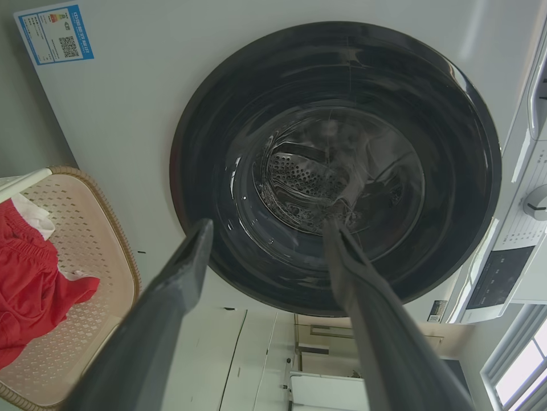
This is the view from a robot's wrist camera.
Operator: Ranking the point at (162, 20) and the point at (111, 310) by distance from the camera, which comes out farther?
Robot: The point at (111, 310).
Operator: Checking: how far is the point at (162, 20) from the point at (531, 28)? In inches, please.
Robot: 17.7 in.
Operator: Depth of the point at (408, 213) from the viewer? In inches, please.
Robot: 17.1 in.
